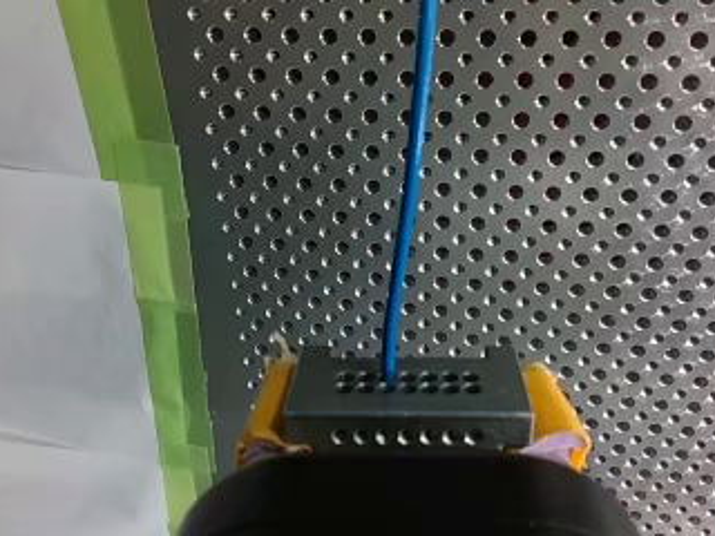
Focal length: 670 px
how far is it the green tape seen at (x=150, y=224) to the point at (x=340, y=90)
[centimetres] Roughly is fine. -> About 15 cm, straight-line.
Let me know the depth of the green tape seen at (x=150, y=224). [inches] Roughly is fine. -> The depth is 17 in.
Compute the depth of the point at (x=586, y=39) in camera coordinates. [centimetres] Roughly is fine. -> About 33 cm from the camera.
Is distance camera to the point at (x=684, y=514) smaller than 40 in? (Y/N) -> Y
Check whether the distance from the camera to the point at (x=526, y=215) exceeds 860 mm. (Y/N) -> N
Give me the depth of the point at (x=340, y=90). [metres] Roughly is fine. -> Roughly 0.36 m from the viewpoint.
